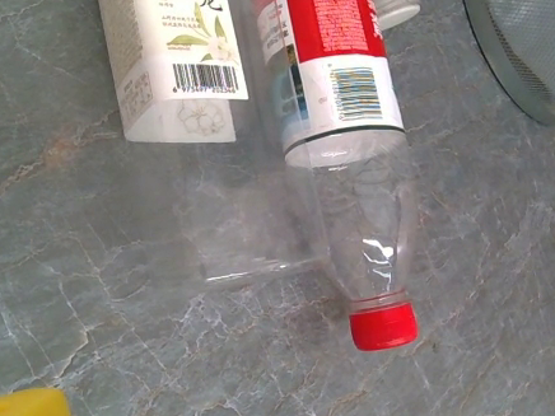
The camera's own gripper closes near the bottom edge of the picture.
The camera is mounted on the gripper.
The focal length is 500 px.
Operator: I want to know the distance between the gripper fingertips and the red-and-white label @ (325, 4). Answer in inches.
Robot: The gap is 7.8in.
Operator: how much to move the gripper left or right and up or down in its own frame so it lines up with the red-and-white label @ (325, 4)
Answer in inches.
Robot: It's 0.1in to the right and 2.5in up.
